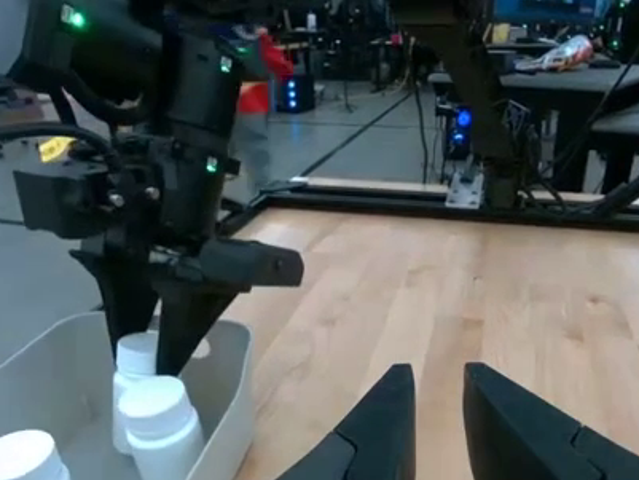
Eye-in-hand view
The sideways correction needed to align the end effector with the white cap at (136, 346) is 16.8 cm to the left.
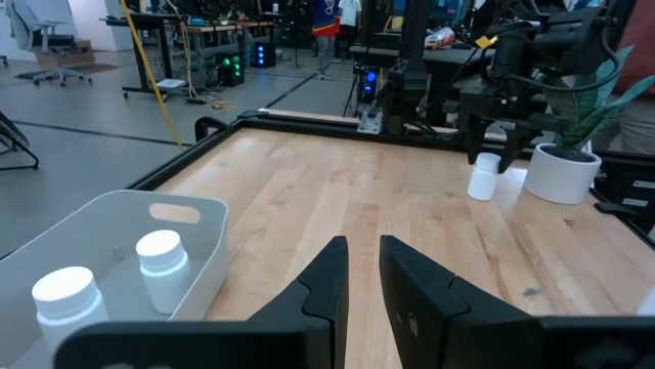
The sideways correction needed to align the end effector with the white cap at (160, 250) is 15.6 cm to the left.
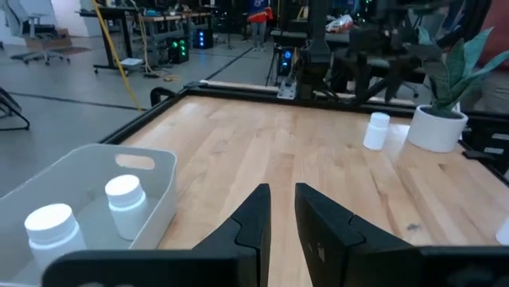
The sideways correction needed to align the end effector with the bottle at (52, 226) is 19.8 cm to the left.
